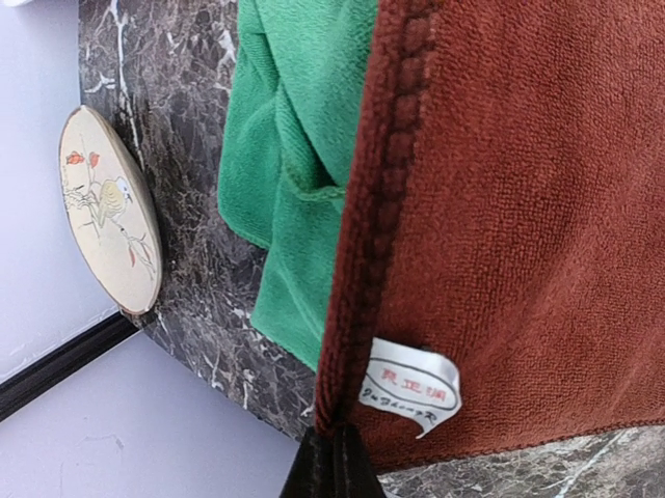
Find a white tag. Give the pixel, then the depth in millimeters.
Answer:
(413,385), 113 millimeters

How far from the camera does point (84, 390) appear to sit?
360 mm

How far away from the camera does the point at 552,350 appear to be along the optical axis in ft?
0.409

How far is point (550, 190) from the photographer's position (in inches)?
4.15

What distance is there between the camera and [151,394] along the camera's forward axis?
0.375m

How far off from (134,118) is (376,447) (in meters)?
0.271

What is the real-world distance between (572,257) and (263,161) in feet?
0.471

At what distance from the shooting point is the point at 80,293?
0.395 meters

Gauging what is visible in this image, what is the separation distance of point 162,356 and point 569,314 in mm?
455

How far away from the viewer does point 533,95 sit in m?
0.095

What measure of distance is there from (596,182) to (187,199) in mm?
235

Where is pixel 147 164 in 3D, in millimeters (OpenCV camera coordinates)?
(-137, -67, 249)

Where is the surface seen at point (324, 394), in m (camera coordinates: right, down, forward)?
(0.000, 0.045, 0.105)

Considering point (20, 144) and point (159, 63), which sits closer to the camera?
point (159, 63)

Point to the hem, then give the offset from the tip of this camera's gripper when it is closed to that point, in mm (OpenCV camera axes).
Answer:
(330, 390), offset (0, -11, 12)

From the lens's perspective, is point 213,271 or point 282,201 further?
point 213,271

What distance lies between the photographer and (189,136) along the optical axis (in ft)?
0.688

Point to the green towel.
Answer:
[296,156]

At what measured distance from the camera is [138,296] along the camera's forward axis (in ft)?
0.994

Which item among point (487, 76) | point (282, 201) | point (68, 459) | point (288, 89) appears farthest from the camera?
point (68, 459)
